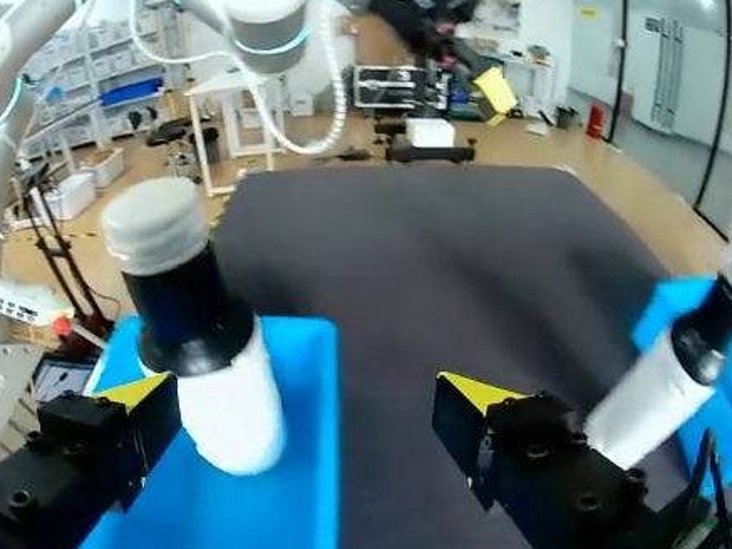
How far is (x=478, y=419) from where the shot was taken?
8.2cm

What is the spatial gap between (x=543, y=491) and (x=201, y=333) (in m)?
0.130

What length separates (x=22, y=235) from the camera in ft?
5.784

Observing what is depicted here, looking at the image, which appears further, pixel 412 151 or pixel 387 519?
pixel 412 151

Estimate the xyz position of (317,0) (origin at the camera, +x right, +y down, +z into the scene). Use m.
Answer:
(-0.427, -2.933, 2.944)

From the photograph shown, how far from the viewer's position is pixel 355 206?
50.9 cm

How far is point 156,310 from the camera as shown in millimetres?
119

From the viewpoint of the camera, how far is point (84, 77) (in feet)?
8.703

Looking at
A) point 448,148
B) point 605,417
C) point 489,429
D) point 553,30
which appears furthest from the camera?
point 553,30

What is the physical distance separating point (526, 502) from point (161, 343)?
0.141 m

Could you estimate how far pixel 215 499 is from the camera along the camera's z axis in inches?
7.54

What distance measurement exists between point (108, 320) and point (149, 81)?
10.547 ft

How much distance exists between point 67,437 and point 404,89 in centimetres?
350.3

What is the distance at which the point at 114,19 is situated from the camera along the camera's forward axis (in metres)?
2.389

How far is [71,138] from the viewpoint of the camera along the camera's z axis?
2923mm

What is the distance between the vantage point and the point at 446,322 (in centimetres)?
34.3

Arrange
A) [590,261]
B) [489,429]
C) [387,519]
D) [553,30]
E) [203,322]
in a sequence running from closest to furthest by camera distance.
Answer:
[489,429] < [203,322] < [387,519] < [590,261] < [553,30]

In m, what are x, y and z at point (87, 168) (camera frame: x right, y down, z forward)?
(-2.229, -0.852, 2.124)

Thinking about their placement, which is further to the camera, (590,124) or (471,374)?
(590,124)

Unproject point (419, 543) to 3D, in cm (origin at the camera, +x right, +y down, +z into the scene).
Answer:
(4.1, 17.8, 18.3)

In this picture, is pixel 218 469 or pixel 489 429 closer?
pixel 489 429

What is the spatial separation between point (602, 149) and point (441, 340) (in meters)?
4.016

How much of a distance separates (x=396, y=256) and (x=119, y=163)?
3073 millimetres
